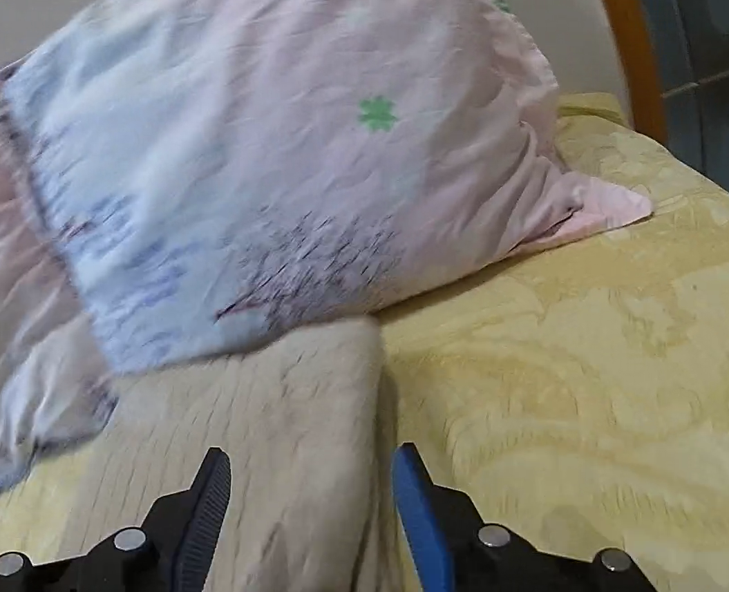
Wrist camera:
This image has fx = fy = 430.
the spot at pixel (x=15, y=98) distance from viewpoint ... 11 in.
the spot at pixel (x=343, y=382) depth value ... 9 in.
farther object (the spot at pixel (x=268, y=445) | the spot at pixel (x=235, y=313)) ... The spot at pixel (x=235, y=313).
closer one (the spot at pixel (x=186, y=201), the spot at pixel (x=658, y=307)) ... The spot at pixel (x=658, y=307).
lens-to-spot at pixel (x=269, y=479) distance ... 8 in.
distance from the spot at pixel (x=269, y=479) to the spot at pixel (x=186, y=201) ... 7 in.
